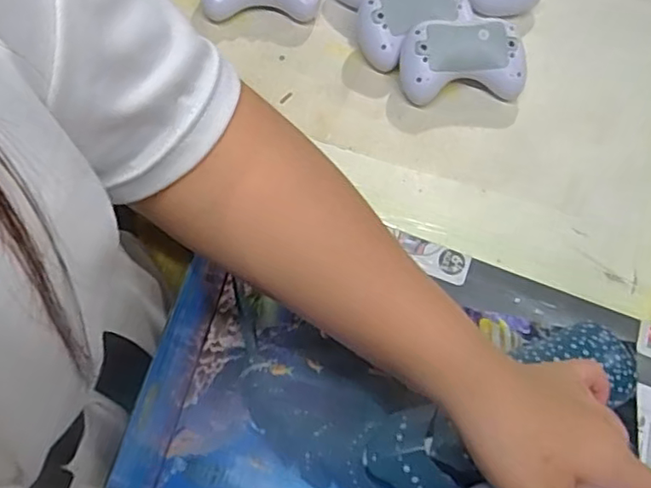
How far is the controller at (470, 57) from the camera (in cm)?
52.9
